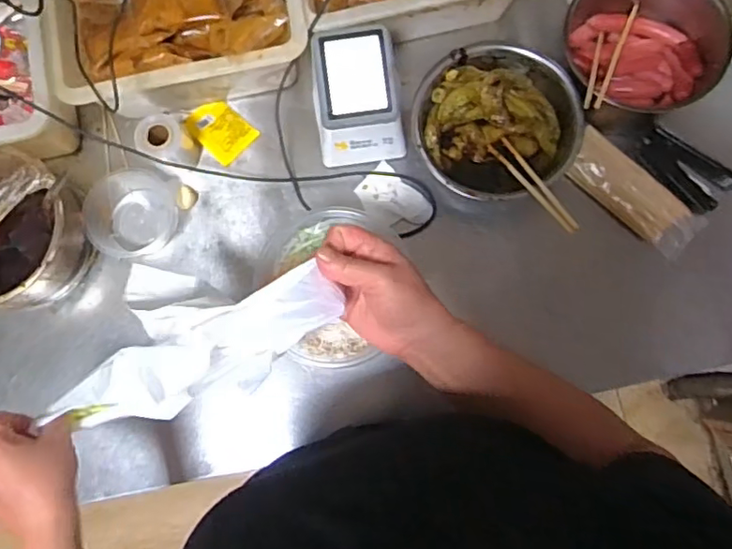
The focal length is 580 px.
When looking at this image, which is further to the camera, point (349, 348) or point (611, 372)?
point (611, 372)

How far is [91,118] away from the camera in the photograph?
2.372 feet

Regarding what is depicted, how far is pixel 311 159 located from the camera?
2.301 feet

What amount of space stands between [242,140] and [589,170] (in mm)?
413

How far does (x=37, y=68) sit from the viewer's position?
60.3 centimetres

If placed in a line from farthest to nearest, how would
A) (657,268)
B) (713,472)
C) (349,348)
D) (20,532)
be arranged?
(713,472)
(657,268)
(349,348)
(20,532)

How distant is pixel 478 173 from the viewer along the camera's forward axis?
2.244 ft

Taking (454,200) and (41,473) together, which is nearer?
(41,473)

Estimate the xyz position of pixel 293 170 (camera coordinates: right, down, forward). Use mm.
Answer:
(-88, -127, 699)

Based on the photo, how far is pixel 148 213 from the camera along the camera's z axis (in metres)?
0.71

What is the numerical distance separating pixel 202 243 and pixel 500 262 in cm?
35.6

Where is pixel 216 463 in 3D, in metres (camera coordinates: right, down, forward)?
(-0.199, 0.250, 0.762)

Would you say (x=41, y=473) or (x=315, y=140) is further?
(x=315, y=140)

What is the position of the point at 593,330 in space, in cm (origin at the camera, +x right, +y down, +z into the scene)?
(27.1, 6.6, 68.5)

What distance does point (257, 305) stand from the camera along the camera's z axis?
45.2 cm

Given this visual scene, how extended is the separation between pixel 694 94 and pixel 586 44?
5.25 inches

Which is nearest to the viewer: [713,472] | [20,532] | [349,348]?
[20,532]

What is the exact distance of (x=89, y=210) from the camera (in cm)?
67.7

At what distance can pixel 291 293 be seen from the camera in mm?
444

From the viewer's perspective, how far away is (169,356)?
462mm

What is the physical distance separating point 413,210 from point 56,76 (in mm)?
412

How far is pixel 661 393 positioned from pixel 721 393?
19.6 cm

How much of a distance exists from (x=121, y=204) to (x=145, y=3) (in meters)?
0.23
